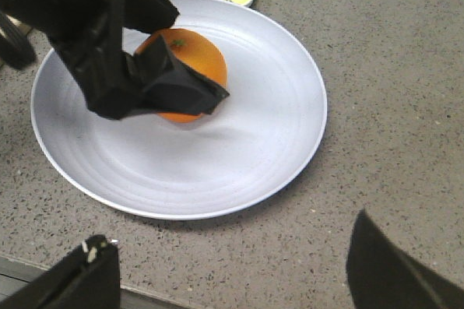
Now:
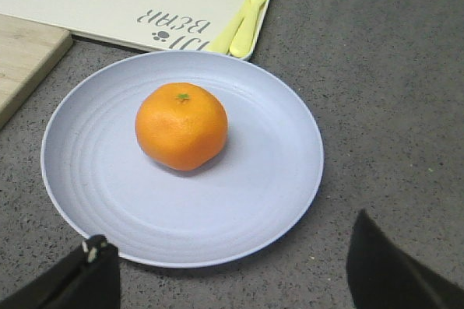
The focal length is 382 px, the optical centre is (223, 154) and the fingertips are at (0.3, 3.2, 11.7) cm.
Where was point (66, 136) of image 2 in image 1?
[57, 87]
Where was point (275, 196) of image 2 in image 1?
[276, 149]
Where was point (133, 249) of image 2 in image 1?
[131, 202]
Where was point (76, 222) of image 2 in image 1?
[71, 175]
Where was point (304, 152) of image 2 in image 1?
[306, 106]
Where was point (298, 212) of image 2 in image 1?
[298, 166]
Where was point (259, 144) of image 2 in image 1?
[260, 95]
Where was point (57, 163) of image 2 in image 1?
[48, 116]
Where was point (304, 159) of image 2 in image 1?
[307, 112]
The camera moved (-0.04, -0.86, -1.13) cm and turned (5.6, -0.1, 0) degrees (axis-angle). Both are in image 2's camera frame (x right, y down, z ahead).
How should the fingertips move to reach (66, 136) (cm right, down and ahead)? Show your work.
Same point in image 1: (57, 87)
Lens distortion: small
With the camera's turn undone = (57, 87) rotated by (-5.6, 0.1, 0) degrees = (60, 125)
Parallax in y = 125 - 136 = -11 px
Pixels from centre = 125 - 154 = -29 px
Depth = (focal length · move down - pixels from centre · move ahead) / parallax = (382 · (-0.86) - (-29) · (-1.13)) / (-11) = (-328.52 - 32.77) / (-11) = -361.29 / (-11) = 32.8 cm
Right of the camera = (x - centre x) · depth / focal length = (66 - 223) · 32.8 / 382 = -13.5 cm
Down from the camera = (y - centre y) · depth / focal length = (136 - 154) · 32.8 / 382 = -1.5 cm
Offset = (right, down, depth) - fingertips = (-13.5, -1.5, 32.8) - (0.3, 3.2, 11.7) = (-13.8, -4.7, 21.1) cm
Between the fingers? no
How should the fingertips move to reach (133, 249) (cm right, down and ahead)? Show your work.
Same point in image 1: (131, 202)
Lens distortion: small
With the camera's turn undone = (131, 202) rotated by (-5.6, 0.1, 0) degrees = (130, 240)
Parallax in y = 240 - 249 = -9 px, too small to triangulate
Estimated depth ≈ 27.2 cm
Right of the camera = (x - centre x) · depth / focal length = (133 - 223) · 27.2 / 382 = -6.4 cm
Down from the camera = (y - centre y) · depth / focal length = (249 - 154) · 27.2 / 382 = 6.8 cm
Offset = (right, down, depth) - fingertips = (-6.4, 6.8, 27.2) - (0.3, 3.2, 11.7) = (-6.7, 3.6, 15.5) cm
Between the fingers? no
